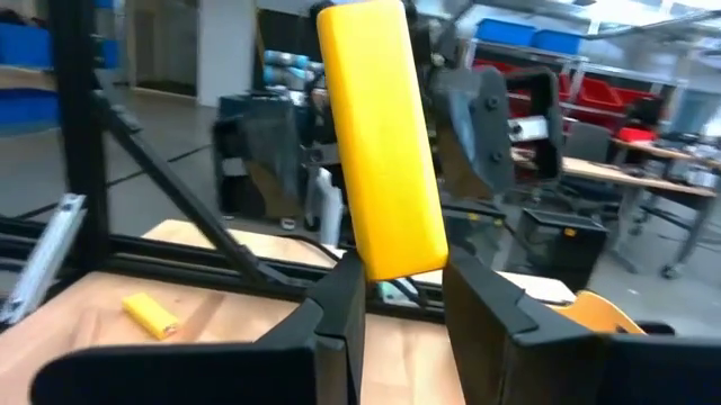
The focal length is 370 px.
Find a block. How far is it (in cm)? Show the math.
Pixel: (377, 134)
Edge pixels: (338, 147), (425, 131)
Apparent span = sqrt((425 - 338)^2 + (147 - 131)^2) = 88 px
Real span: about 2.5 cm
Depth = focal length * real span / apparent span = 370 * 2.5 / 88 = 10.5 cm
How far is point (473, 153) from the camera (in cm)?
15.5
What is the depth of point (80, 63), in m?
0.393
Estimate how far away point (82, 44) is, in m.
0.388
